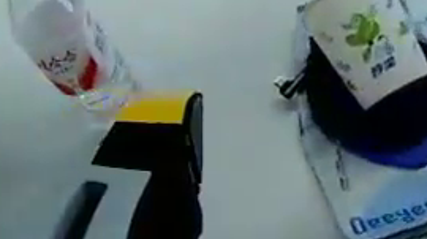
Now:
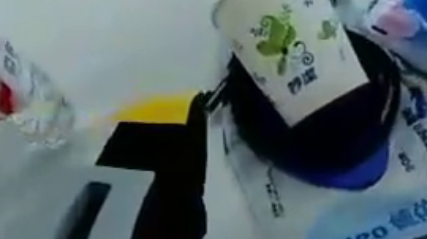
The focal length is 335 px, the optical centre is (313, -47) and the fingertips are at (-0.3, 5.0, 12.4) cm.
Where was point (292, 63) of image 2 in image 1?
[376, 52]
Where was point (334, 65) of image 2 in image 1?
[408, 57]
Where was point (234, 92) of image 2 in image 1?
[311, 82]
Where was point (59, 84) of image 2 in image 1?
[132, 69]
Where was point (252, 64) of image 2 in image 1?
[339, 53]
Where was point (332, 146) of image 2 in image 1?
[396, 128]
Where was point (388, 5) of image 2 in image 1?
out of view
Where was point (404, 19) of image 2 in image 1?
out of view
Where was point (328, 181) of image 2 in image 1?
[388, 160]
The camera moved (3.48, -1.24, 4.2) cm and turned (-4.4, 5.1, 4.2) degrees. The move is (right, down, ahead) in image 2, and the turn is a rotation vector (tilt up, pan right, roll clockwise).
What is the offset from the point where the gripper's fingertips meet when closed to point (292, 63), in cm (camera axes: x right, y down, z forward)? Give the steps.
In image 1: (376, 52)
Lens distortion: too large to triangulate
Depth: about 16.2 cm
Right of the camera: about -1.1 cm
Down from the camera: about 5.5 cm
From the fingertips = (right, down, depth) - fingertips = (-1.1, 5.5, 16.2) - (-0.3, 5.0, 12.4) = (-0.8, 0.5, 3.8) cm
Between the fingers? no
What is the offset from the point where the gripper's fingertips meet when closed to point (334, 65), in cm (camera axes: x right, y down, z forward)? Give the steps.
In image 1: (408, 57)
Lens distortion: too large to triangulate
Depth: about 16.4 cm
Right of the camera: about 1.0 cm
Down from the camera: about 5.7 cm
From the fingertips = (right, down, depth) - fingertips = (1.0, 5.7, 16.4) - (-0.3, 5.0, 12.4) = (1.3, 0.7, 4.0) cm
Between the fingers? no
